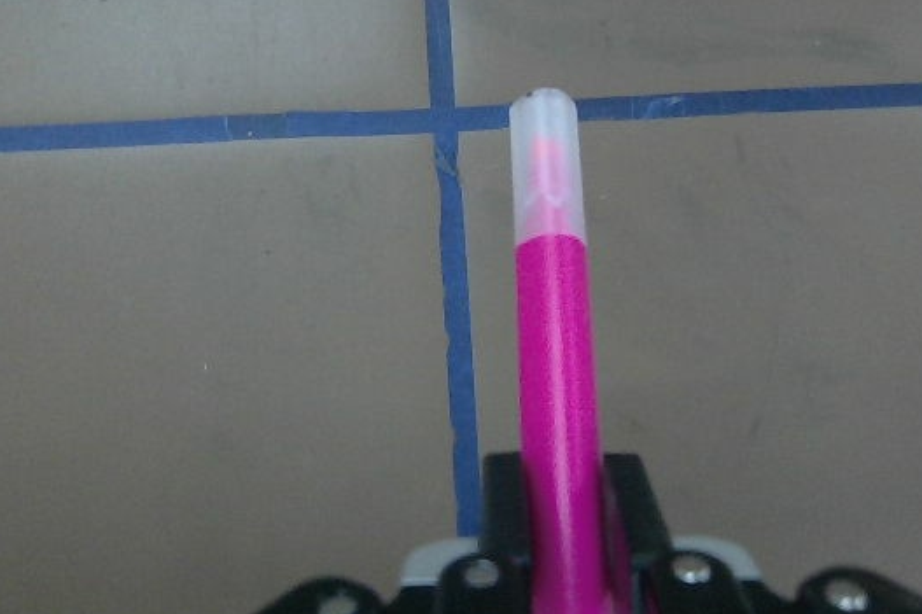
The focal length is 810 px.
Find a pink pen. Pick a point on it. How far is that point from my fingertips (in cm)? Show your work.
Where the fingertips would meet: at (562, 508), depth ≈ 16.0 cm
Pink pen: at (571, 595), depth ≈ 13.8 cm
Ahead = object depth − fingertip depth = 13.8 − 16.0 = -2.2 cm
Right of the fingertips ≈ 0.0 cm
Down from the fingertips ≈ 0.7 cm
Total distance = √(ahead² + right² + down²) = √((-2.2)² + 0.0² + 0.7²) = 2.3 cm
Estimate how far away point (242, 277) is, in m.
0.314
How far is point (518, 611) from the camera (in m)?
0.108
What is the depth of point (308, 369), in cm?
31.1
